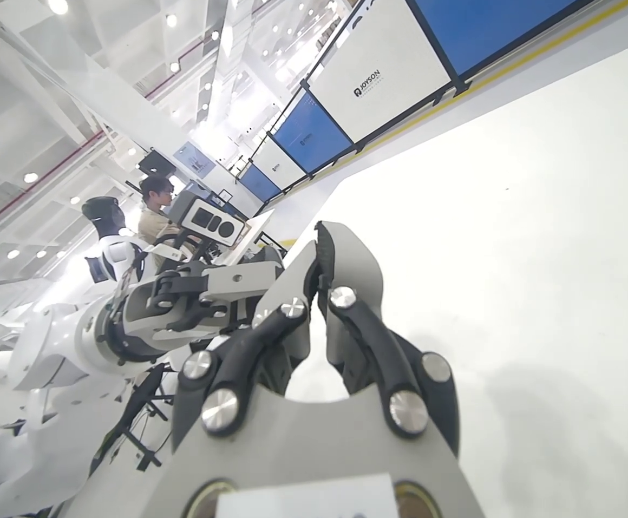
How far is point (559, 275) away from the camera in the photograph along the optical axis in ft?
0.64

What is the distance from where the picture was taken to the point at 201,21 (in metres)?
5.32

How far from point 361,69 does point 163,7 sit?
17.353 ft

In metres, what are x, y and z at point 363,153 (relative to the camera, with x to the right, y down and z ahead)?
(0.599, -1.229, 2.740)

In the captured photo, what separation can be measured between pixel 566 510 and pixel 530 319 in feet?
0.37

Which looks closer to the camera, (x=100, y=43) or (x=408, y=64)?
(x=408, y=64)

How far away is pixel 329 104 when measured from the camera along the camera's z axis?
2.64 metres

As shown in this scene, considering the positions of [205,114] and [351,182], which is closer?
[351,182]

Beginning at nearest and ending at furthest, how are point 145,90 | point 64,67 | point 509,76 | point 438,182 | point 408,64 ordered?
point 438,182 < point 509,76 < point 408,64 < point 64,67 < point 145,90

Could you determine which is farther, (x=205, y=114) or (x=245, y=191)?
(x=205, y=114)

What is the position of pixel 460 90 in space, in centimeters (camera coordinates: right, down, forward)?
(122.6, -140.6, 188.7)

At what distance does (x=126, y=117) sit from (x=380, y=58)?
4.58 meters

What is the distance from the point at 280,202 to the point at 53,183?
6125mm

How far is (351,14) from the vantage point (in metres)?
1.88

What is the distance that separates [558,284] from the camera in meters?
0.19

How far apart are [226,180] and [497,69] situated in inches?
177.17

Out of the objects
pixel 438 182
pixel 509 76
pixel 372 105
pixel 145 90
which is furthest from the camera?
pixel 145 90

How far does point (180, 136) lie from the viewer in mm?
4581

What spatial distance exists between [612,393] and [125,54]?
7.74 metres

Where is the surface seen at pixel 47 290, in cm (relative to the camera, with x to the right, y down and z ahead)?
(-632.4, 73.8, 603.2)

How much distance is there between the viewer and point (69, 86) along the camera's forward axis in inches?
155.14

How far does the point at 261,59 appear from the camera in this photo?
5.49 meters

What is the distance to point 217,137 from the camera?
6.33 m
